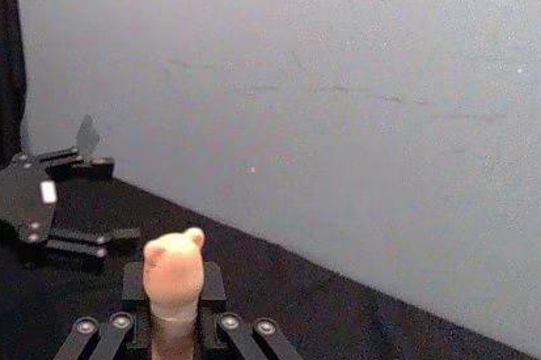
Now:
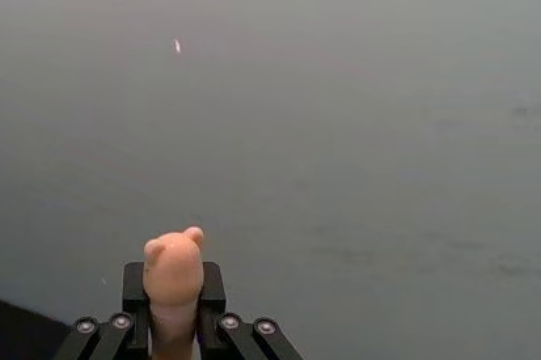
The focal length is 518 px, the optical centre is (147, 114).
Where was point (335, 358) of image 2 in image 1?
out of view
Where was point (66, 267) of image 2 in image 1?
[209, 151]
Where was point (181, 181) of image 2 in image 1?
[381, 52]
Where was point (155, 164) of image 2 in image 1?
[345, 30]
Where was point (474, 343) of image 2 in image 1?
out of view
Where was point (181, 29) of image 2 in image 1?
out of view
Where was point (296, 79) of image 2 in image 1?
out of view
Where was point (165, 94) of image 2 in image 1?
out of view
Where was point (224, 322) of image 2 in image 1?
on the gripper
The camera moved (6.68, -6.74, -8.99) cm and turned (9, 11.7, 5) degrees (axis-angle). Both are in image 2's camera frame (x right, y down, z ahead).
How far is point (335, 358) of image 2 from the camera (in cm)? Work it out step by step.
Match in image 1: out of view, so can't triangulate
Estimated depth ≈ 47.7 cm
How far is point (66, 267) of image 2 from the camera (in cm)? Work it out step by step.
Match in image 1: (209, 151)
Lens distortion: small
Corrected for the turn = (209, 151) rotated by (-9, -11.7, -5) degrees = (110, 233)
Disparity in x = 110 − 66 = 44 px
Pixels from centre = 110 − 147 = -37 px
Depth = (focal length × move right − pixels from centre × move ahead) ÷ disparity = (518 × 6.68 − (-37) × (-8.99)) ÷ 44 = (3460.24 − 332.63) ÷ 44 = 3127.61 ÷ 44 = 71.1 cm
